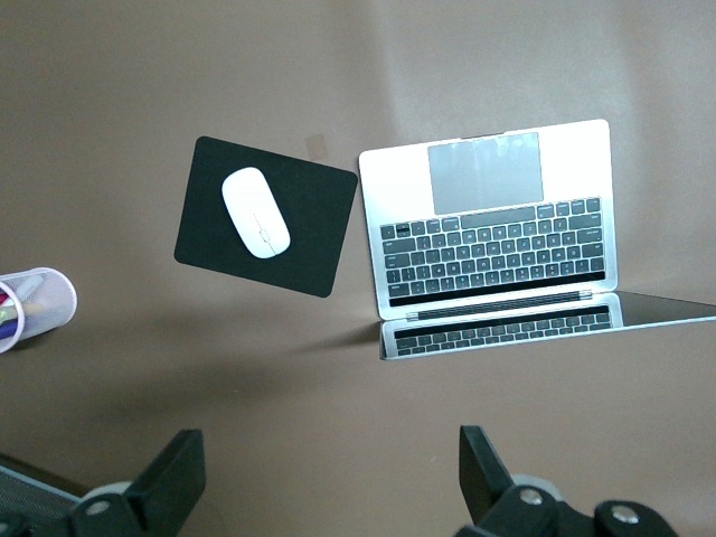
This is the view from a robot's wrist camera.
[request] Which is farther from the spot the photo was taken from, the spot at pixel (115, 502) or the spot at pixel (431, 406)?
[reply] spot at pixel (431, 406)
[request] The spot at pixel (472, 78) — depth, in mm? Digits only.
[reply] 517
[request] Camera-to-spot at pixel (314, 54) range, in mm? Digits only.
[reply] 518
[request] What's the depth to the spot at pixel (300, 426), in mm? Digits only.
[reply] 581
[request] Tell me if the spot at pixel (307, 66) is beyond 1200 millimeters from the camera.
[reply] no
